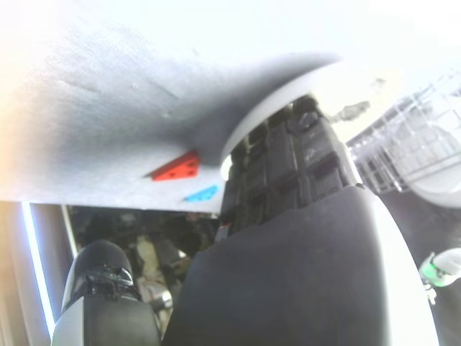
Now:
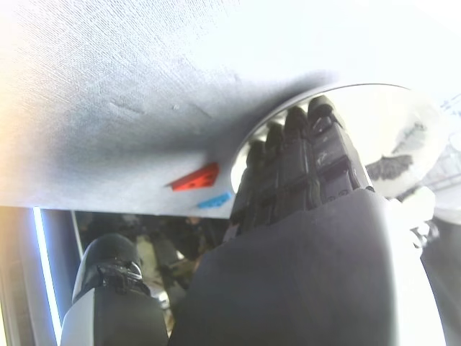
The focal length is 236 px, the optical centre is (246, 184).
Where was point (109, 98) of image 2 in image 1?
[58, 75]
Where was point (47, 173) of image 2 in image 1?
[11, 162]
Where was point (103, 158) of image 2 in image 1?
[68, 144]
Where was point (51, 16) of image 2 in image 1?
out of view
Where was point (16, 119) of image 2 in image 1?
out of view
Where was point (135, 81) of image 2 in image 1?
[82, 55]
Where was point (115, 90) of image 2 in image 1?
[63, 66]
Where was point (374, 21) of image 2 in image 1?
out of view
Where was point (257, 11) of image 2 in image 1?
out of view
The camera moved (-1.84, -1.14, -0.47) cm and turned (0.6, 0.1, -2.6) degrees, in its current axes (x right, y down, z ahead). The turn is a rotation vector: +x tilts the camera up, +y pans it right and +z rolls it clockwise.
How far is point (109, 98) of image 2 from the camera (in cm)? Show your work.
In image 1: (58, 75)
Lens distortion: small
Without the rotation = (58, 75) rotated by (-0.6, -0.1, 2.6) degrees = (63, 69)
Shift in x = 63 - 109 = -46 px
Pixels from centre = 63 - 246 = -183 px
Depth = (focal length * move right - pixels from centre * move ahead) / shift = (236 * (-1.84) - (-183) * (-0.47)) / (-46) = (-434.24 - 86.01) / (-46) = -520.25 / (-46) = 11.3 cm
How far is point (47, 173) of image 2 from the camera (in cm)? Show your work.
In image 1: (11, 162)
Lens distortion: too large to triangulate
Depth by eye: about 14.2 cm
